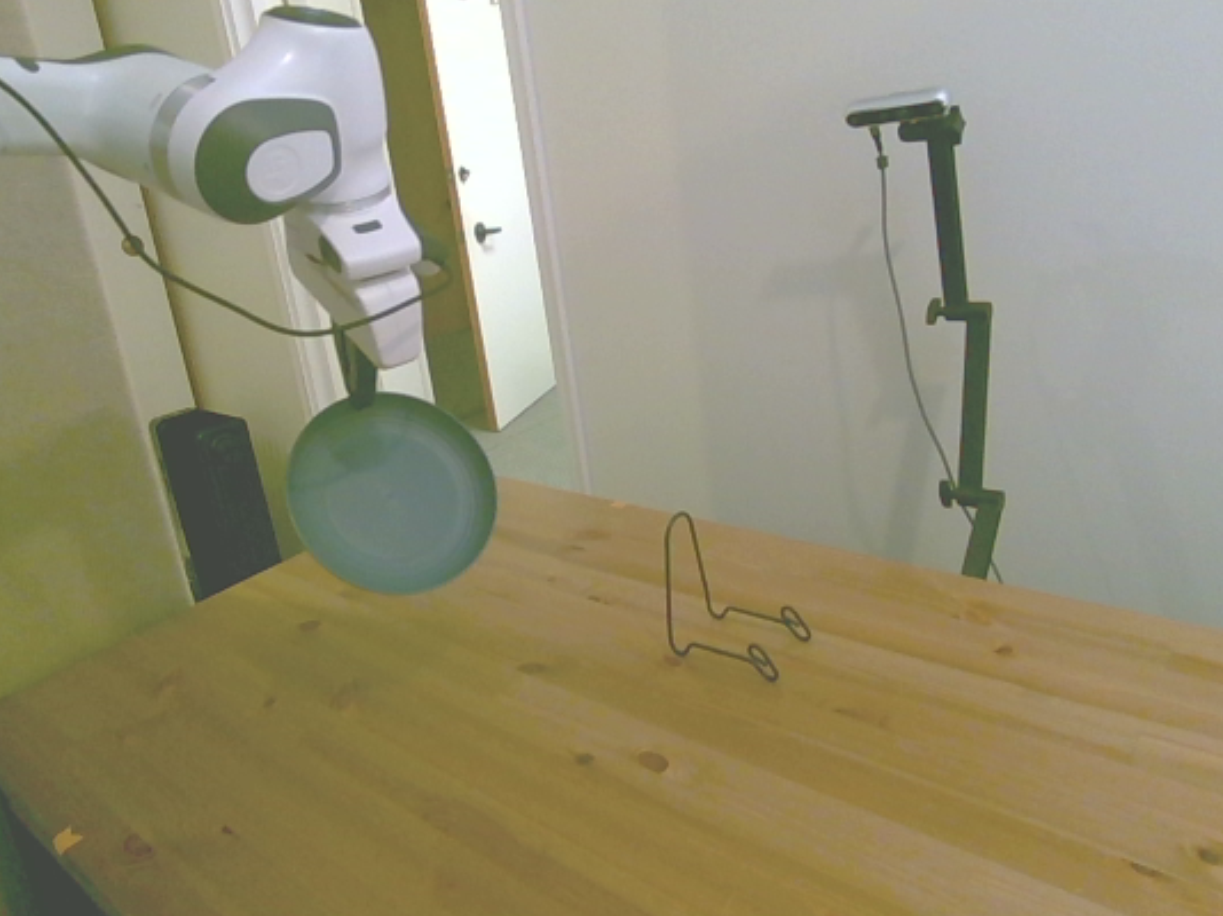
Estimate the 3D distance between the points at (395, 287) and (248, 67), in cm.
18.3
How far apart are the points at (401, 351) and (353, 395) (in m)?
0.132
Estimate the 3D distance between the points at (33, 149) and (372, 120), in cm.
22.0
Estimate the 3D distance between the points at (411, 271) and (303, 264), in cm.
14.9
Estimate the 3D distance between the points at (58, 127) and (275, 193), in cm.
14.7
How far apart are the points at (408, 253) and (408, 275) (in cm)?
2.0
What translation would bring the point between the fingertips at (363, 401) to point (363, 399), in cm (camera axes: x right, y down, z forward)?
0.4, -0.3, -1.4
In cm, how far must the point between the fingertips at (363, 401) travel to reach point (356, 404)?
1.6
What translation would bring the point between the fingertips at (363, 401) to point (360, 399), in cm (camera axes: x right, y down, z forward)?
0.2, -0.3, -1.6
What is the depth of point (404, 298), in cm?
69.6
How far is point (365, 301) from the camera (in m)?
0.680
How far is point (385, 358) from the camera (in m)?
0.706
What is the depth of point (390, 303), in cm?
69.0
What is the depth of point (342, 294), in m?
0.736
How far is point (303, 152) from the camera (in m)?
0.611
